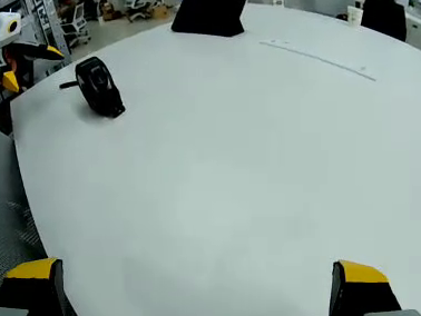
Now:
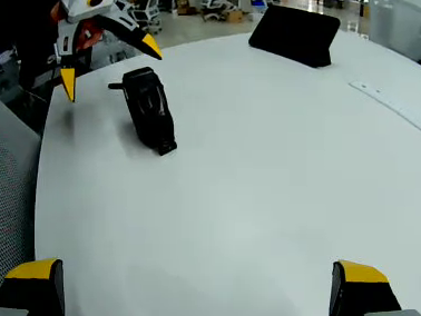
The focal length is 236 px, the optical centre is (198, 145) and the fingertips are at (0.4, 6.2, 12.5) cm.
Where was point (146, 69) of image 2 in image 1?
[92, 58]
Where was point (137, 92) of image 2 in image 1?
[89, 74]
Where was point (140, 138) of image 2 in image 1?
[95, 110]
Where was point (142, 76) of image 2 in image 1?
[90, 63]
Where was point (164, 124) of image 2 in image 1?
[113, 95]
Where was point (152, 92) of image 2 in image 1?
[100, 72]
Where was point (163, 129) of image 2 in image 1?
[113, 100]
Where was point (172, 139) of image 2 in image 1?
[120, 104]
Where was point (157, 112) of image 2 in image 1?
[106, 87]
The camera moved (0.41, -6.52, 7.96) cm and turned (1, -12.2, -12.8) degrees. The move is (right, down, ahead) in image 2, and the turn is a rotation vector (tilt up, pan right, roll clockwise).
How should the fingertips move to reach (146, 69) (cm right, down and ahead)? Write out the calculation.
In image 1: (92, 58)
Lens distortion: too large to triangulate
Estimated depth ≈ 30.5 cm
Right of the camera ≈ -7.1 cm
Down from the camera ≈ -10.4 cm
From the fingertips = (right, down, depth) - fingertips = (-7.1, -10.4, 30.5) - (0.4, 6.2, 12.5) = (-7.5, -16.6, 18.0) cm
Between the fingers? no
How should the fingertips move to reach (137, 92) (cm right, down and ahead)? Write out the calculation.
In image 1: (89, 74)
Lens distortion: too large to triangulate
Estimated depth ≈ 27.8 cm
Right of the camera ≈ -7.4 cm
Down from the camera ≈ -6.5 cm
From the fingertips = (right, down, depth) - fingertips = (-7.4, -6.5, 27.8) - (0.4, 6.2, 12.5) = (-7.8, -12.7, 15.3) cm
Between the fingers? no
